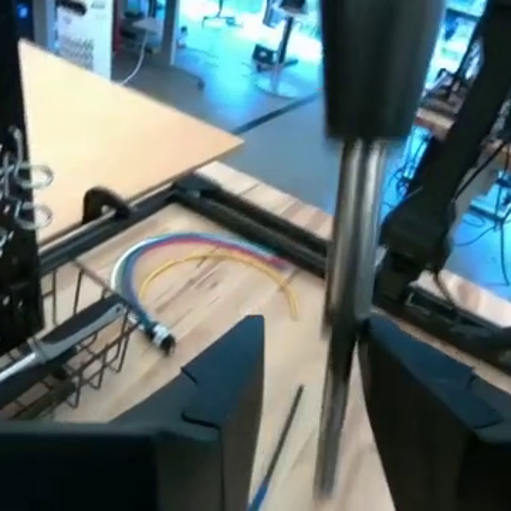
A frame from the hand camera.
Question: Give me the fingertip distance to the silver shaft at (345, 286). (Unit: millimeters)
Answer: 19 mm

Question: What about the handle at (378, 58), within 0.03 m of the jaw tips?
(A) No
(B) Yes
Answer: A

